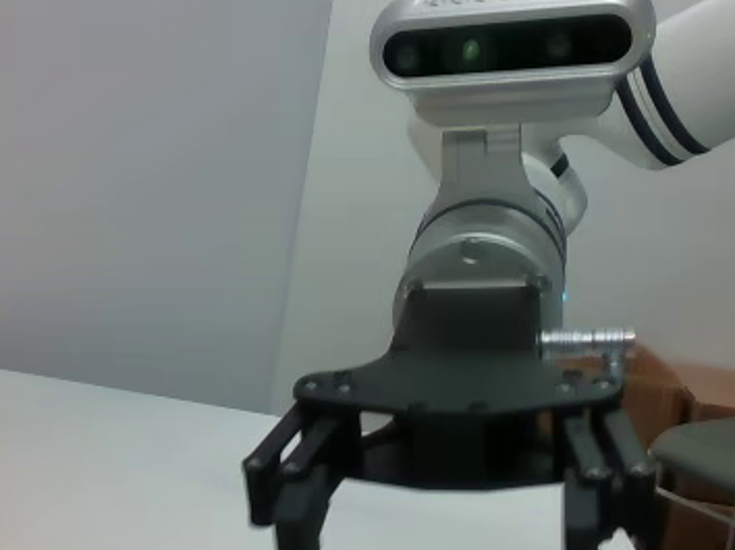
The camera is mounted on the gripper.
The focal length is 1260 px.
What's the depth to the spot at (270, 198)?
91.9 cm.
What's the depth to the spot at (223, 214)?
91.3 cm.
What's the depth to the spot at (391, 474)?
40.3 cm.
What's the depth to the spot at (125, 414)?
76.6 cm.
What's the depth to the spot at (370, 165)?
277.9 cm.
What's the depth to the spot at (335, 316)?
284.9 cm.
